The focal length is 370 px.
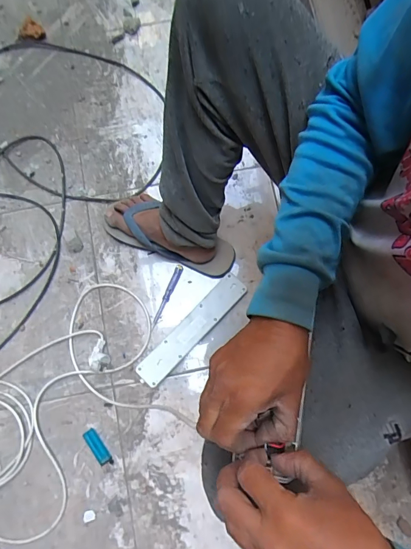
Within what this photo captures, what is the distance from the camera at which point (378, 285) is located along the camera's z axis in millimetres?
382

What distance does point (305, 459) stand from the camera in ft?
1.00

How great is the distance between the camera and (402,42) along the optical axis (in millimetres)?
279

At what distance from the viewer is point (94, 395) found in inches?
28.62

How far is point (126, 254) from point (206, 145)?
0.35m

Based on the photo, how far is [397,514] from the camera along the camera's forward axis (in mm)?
683

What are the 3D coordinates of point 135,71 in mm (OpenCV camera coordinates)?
(-160, -462, 850)

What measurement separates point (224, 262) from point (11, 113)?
595mm

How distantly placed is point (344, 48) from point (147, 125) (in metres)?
0.45

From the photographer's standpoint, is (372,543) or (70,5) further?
(70,5)

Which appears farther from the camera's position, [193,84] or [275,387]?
[193,84]

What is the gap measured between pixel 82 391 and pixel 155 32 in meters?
0.84

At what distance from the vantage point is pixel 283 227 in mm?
353

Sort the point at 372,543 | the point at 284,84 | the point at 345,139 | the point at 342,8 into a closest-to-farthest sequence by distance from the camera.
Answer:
the point at 372,543 < the point at 345,139 < the point at 284,84 < the point at 342,8

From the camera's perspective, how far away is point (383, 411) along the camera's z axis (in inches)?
16.14

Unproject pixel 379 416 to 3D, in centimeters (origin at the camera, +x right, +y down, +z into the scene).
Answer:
(19.0, 15.4, 40.6)

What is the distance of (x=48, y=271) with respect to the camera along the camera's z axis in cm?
77.5

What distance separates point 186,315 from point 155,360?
0.11 m

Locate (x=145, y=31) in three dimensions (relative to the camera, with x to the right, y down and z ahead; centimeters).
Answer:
(-14.3, -58.2, 89.4)

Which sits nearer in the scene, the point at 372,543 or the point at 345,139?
the point at 372,543

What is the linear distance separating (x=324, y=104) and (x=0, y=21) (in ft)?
3.06

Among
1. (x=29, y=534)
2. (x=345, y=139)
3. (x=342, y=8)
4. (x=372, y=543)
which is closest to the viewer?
(x=372, y=543)

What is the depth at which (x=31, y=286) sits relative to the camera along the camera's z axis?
2.514 feet
